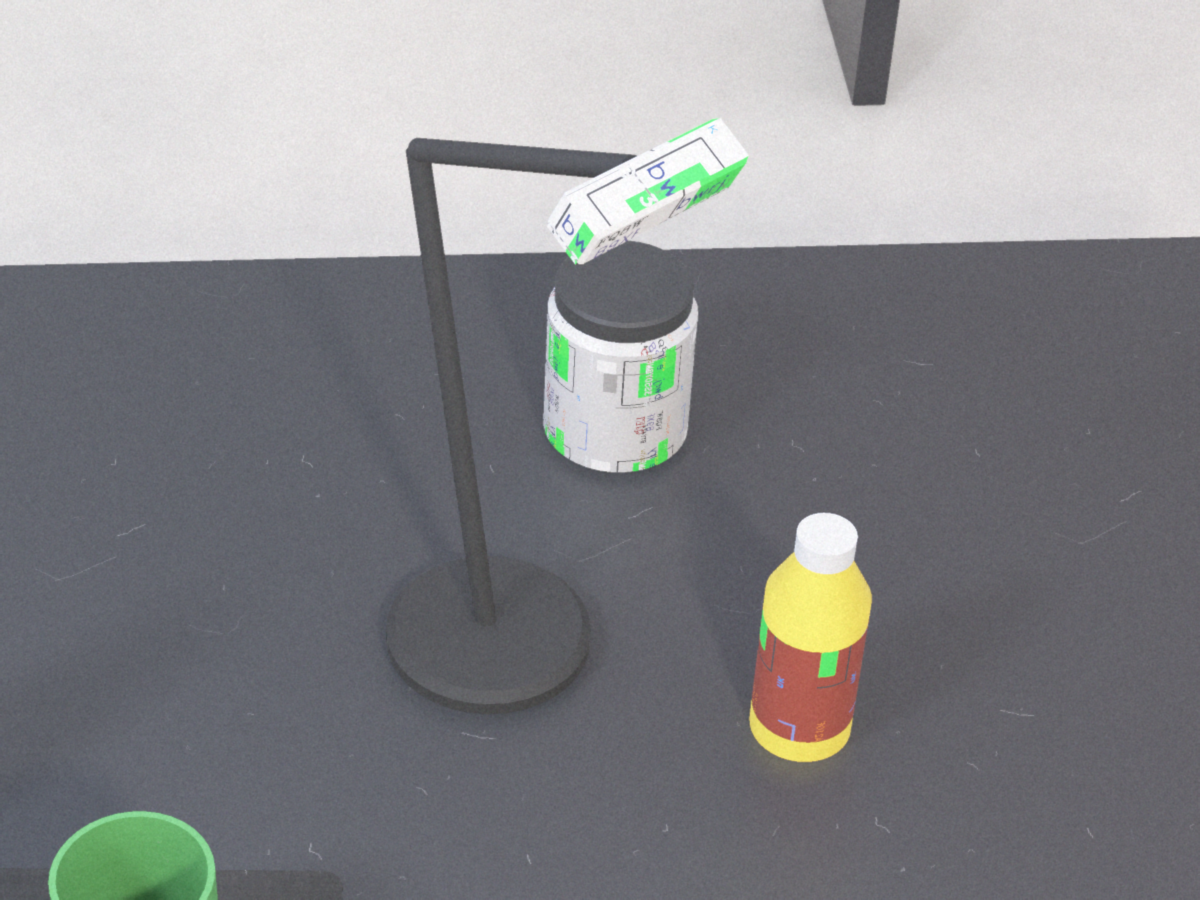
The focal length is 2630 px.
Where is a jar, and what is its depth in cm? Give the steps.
Location: (620, 358)
Opposite edges: (546, 352), (693, 360)
Size in the image = sqrt((693 - 546)^2 + (360 - 352)^2) = 147 px
Physical size ≈ 8.4 cm
Depth = focal length * physical size / size in the image = 2630 * 8.4 / 147 = 150.3 cm
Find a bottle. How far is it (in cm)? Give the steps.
Location: (811, 644)
Opposite edges: (760, 629), (864, 645)
Size in the image = sqrt((864 - 760)^2 + (645 - 629)^2) = 105 px
Physical size ≈ 5.3 cm
Depth = focal length * physical size / size in the image = 2630 * 5.3 / 105 = 132.8 cm
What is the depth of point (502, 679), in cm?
139.0
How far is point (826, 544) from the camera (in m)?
1.301
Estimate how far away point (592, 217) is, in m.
1.103
